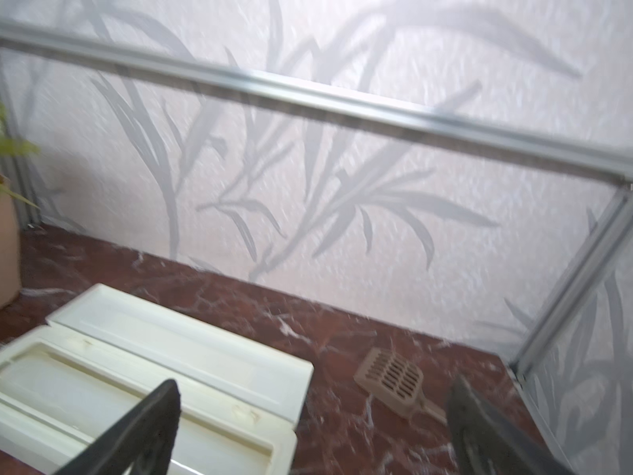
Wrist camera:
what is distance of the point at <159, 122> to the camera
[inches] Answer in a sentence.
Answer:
The point at <159, 122> lies at roughly 21.1 inches from the camera.
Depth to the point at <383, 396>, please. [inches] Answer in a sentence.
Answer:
From where the picture was taken, the point at <383, 396> is about 16.4 inches away.
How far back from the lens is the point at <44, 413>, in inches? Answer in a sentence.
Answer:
The range from the camera to the point at <44, 413> is 10.4 inches.
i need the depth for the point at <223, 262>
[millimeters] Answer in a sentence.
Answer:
In camera coordinates, the point at <223, 262> has a depth of 627 millimeters.
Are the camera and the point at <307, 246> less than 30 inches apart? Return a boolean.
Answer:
True
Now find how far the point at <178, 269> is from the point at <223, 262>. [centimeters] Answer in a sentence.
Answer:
Measured in 3D, the distance from the point at <223, 262> to the point at <178, 269> is 10.1 centimeters.
